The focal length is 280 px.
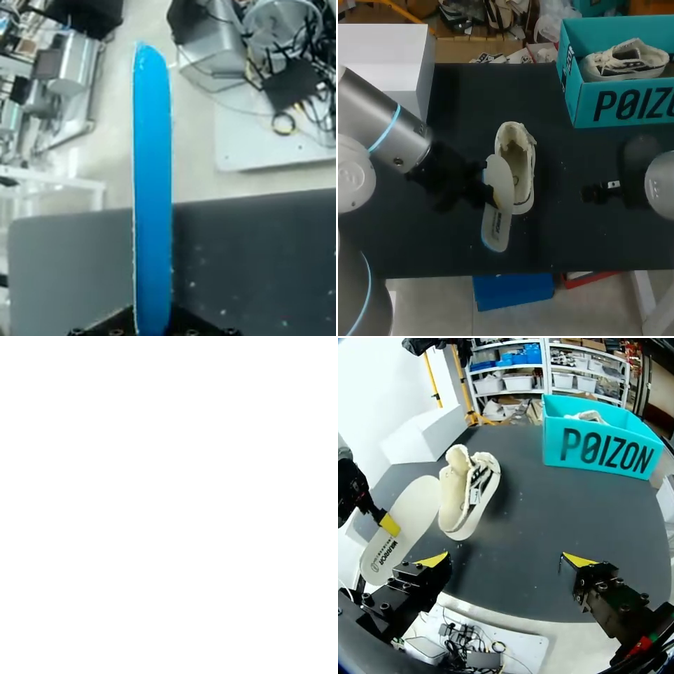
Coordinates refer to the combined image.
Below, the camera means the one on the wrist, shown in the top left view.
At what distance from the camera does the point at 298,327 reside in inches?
6.09

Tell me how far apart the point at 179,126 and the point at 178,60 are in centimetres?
40.7

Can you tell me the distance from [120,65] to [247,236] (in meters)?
1.736

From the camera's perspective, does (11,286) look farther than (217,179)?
No

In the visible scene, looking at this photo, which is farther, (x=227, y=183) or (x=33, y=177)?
(x=33, y=177)

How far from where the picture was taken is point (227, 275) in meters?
0.204

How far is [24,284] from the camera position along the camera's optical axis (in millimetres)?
479

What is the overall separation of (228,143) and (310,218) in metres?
0.836

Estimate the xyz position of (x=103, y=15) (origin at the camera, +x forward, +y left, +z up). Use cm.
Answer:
(174.9, 44.7, 113.9)

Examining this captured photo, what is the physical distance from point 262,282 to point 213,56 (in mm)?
784

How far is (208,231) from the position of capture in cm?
22.6

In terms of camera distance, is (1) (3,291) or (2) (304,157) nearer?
(2) (304,157)

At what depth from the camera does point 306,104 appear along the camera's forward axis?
808 mm

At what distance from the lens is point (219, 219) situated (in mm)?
221

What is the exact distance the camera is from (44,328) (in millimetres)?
392

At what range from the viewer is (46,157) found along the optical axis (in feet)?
7.259

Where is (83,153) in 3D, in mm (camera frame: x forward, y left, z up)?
(1806, 568, 106)
